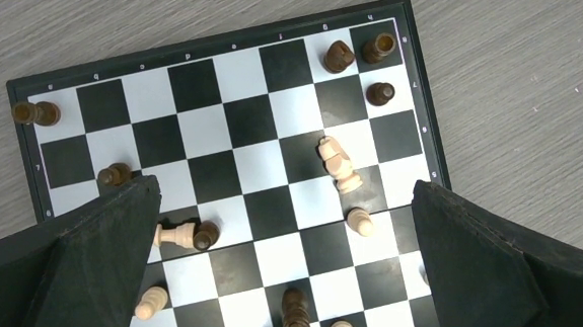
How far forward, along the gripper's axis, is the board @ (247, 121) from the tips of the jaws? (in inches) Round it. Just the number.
5
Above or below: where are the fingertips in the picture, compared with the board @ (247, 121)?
below
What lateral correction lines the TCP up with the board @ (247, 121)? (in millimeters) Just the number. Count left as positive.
26
